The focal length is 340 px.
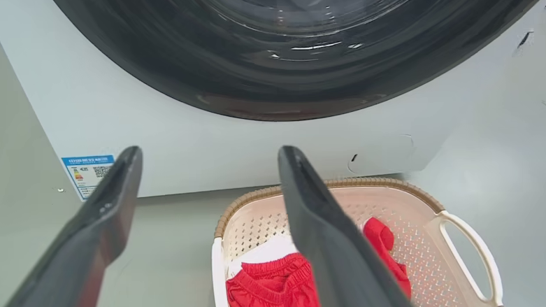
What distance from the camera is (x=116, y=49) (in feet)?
1.032

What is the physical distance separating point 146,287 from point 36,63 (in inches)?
13.44

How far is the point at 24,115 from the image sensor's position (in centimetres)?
65.2

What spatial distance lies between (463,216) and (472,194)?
0.232 feet

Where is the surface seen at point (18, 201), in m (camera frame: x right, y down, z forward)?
(-0.443, 0.087, 0.526)

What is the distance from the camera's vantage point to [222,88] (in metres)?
0.371

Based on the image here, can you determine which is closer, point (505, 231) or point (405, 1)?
point (405, 1)

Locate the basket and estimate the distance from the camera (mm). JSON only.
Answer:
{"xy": [419, 243], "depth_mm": 493}

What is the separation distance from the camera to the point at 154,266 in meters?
0.501

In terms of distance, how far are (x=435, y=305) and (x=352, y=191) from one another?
174mm

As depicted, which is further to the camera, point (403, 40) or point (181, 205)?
point (181, 205)

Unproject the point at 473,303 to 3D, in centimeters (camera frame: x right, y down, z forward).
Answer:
(22.5, 17.0, 42.4)

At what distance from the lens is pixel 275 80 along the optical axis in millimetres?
383

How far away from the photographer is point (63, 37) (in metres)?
0.314

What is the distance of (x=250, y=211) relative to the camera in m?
0.439

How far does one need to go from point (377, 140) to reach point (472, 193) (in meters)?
0.316

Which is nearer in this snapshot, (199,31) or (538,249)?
(199,31)

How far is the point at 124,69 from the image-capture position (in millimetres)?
340
